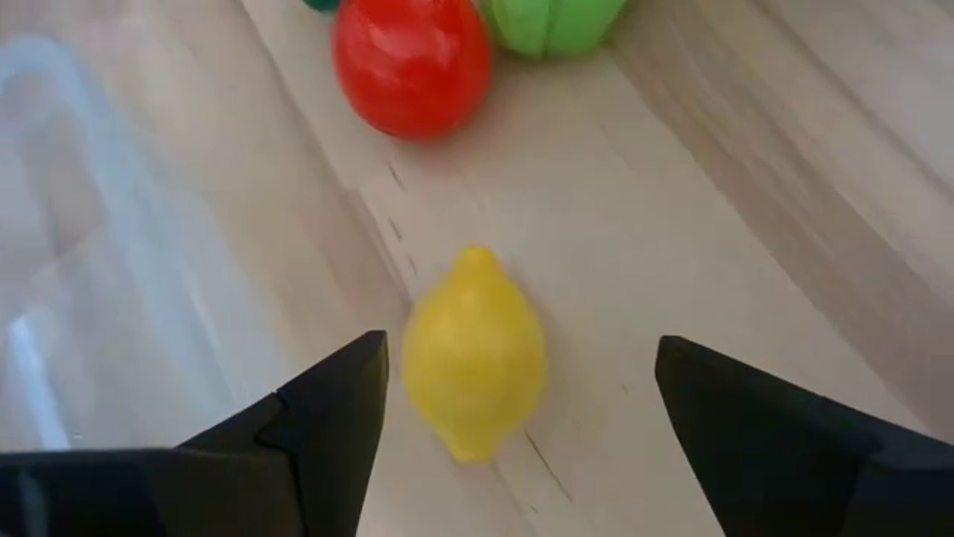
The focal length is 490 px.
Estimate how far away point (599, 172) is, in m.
0.168
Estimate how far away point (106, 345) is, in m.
0.208
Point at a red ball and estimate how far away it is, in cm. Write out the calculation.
Position in the image: (412, 45)
Endpoints: (336, 69), (489, 69)
Size in pixels = 489 − 336 = 153 px
Physical size ≈ 5.1 cm
Distance = focal length × physical size ÷ size in pixels = 490 × 5.1 ÷ 153 = 16.3 cm
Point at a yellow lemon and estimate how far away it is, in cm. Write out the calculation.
Position in the image: (474, 364)
Endpoints: (413, 404), (532, 310)
Size in pixels = √((532 − 413)² + (404 − 310)²) = 152 px
Physical size ≈ 4.6 cm
Distance = focal length × physical size ÷ size in pixels = 490 × 4.6 ÷ 152 = 14.8 cm
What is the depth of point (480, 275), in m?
0.153
